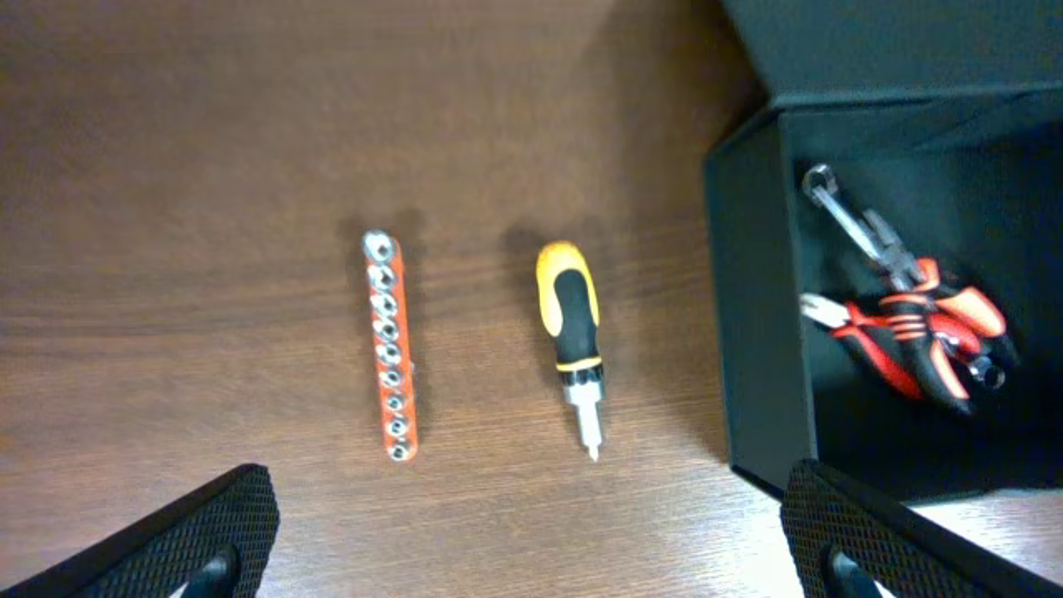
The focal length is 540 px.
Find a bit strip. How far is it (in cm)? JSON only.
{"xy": [391, 346], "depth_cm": 28.3}
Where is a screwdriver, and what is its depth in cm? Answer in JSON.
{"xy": [570, 339], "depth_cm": 28.0}
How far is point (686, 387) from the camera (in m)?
0.310
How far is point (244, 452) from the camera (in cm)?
29.1
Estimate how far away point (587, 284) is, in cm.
28.1
